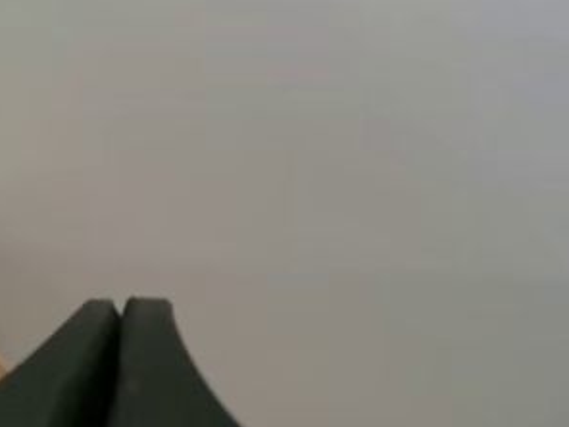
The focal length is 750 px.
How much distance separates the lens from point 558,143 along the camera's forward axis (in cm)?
39.0

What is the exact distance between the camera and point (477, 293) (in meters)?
0.426

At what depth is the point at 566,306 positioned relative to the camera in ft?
1.349

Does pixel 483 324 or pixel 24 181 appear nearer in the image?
pixel 483 324

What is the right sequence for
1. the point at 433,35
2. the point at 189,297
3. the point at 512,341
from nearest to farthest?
1. the point at 433,35
2. the point at 512,341
3. the point at 189,297

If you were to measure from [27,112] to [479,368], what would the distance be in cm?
33.7

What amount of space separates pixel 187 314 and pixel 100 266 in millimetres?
73

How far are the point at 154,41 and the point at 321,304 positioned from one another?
7.59 inches

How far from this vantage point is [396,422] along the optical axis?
0.466 metres

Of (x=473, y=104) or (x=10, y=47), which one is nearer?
(x=473, y=104)

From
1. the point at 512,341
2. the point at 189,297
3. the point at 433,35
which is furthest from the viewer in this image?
the point at 189,297

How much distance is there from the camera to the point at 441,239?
42.6 cm

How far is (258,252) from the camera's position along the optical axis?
18.54 inches

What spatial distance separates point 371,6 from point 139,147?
0.178 meters

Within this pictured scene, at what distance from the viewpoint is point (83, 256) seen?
52.6cm

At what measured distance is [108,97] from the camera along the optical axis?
0.482m

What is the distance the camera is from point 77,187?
1.680ft

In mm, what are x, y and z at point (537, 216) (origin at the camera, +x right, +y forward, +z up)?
(130, 404, 0)

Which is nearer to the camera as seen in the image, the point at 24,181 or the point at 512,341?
the point at 512,341

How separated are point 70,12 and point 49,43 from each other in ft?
0.095

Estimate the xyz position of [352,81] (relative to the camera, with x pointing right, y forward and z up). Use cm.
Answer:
(3.8, 41.8, 7.4)

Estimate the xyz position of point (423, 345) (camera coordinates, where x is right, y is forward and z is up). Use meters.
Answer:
(0.078, 0.447, -0.074)

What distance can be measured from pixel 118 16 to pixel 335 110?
6.12 inches
